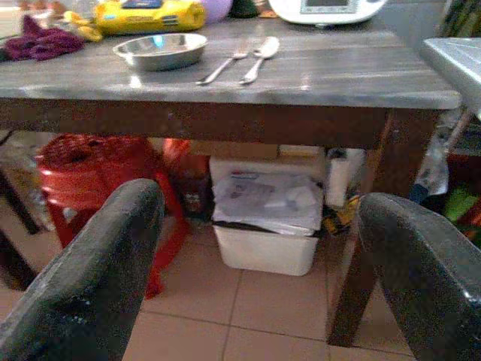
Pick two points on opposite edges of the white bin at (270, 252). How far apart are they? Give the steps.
Physical span ~ 29.2 cm
Edges: (219, 246), (312, 257)
Span in the image = sqrt((312 - 219)**2 + (257 - 246)**2) = 94 px
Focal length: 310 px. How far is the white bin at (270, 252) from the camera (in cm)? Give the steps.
Distance = focal length * physical span / span in the image = 310 * 29.2 / 94 = 96.3 cm
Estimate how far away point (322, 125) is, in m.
0.404
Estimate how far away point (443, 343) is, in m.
0.063
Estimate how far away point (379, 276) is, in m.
0.090
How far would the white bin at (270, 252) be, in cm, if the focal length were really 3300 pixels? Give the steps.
Distance = focal length * physical span / span in the image = 3300 * 29.2 / 94 = 1025.1 cm
